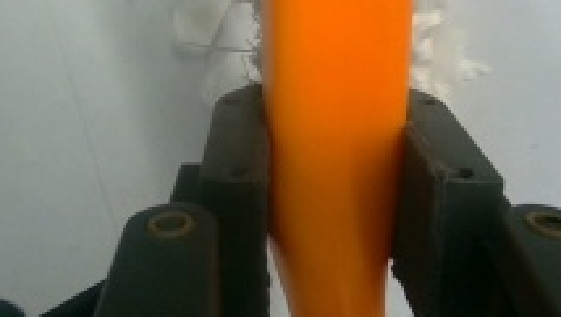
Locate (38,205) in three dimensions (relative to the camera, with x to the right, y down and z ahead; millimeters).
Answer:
(-85, 16, 200)

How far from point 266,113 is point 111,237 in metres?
0.123

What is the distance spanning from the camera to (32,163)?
0.664 feet

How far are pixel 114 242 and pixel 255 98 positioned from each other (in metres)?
0.113

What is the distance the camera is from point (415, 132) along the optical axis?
0.088 m

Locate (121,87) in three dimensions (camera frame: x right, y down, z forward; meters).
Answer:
(-0.059, -0.026, 0.209)

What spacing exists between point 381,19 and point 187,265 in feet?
0.148

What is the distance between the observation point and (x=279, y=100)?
0.088 m

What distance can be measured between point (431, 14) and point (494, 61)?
0.099ft

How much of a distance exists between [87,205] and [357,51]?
0.144 meters

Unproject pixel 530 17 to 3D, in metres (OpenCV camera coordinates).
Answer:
(0.099, -0.056, 0.222)

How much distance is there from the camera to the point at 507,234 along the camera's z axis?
0.072 m

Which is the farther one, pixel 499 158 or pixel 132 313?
pixel 499 158

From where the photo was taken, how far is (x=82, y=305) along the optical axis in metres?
0.070

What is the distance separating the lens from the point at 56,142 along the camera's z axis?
20.4 cm

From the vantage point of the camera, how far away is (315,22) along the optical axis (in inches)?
3.27

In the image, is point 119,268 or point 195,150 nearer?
point 119,268

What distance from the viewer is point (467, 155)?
8.2cm

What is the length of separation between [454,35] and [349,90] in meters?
0.150

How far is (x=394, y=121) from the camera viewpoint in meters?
0.089

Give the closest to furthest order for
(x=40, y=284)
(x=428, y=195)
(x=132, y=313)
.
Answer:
(x=132, y=313) < (x=428, y=195) < (x=40, y=284)

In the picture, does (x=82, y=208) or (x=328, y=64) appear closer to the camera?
(x=328, y=64)

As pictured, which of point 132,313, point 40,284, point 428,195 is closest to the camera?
point 132,313
